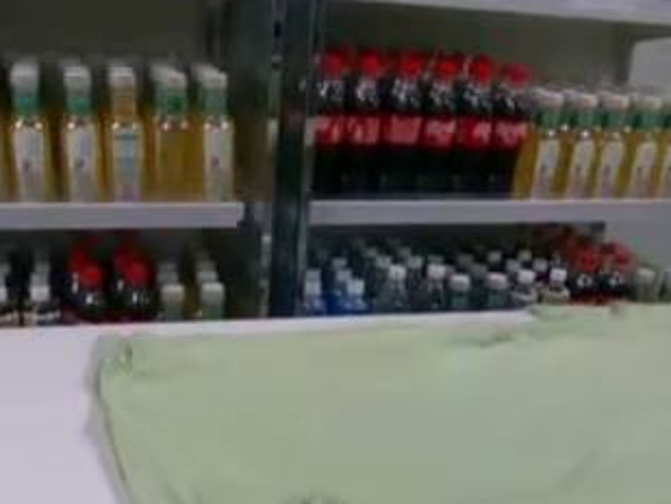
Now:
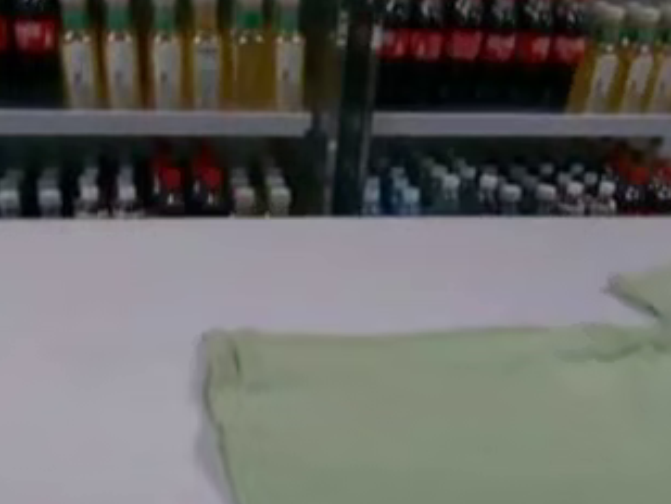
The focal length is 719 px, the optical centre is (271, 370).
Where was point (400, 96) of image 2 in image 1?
[338, 184]
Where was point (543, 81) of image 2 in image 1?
[487, 166]
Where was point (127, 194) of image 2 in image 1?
[40, 294]
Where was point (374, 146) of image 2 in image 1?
[313, 238]
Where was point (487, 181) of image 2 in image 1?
[434, 271]
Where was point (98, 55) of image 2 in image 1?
[4, 142]
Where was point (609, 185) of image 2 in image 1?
[559, 272]
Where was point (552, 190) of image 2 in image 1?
[502, 278]
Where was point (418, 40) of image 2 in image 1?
[354, 125]
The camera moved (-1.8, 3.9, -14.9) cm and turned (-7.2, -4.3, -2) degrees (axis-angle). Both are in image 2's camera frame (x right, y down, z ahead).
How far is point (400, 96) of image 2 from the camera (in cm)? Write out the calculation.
Match in image 1: (338, 184)
Lens distortion: small
With the camera's turn undone = (338, 184) rotated by (7.2, 4.3, 2) degrees = (405, 85)
Parallax in y = 85 - 96 = -11 px
Pixels from centre = 85 - 370 = -285 px
Depth = (focal length * move down - pixels from centre * move ahead) / parallax = (719 * 3.9 - (-285) * (-14.9)) / (-11) = (2804.1 - 4246.5) / (-11) = -1442.4 / (-11) = 131.1 cm
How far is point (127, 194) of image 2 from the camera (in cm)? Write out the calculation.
Match in image 1: (40, 294)
Lens distortion: small
With the camera's turn undone = (40, 294) rotated by (7.2, 4.3, 2) degrees = (98, 196)
Parallax in x = 98 - 127 = -29 px
Pixels from centre = 98 - 271 = -173 px
Depth = (focal length * move right - pixels from centre * move ahead) / parallax = (719 * (-1.8) - (-173) * (-14.9)) / (-29) = (-1294.2 - 2577.7) / (-29) = -3871.9 / (-29) = 133.5 cm
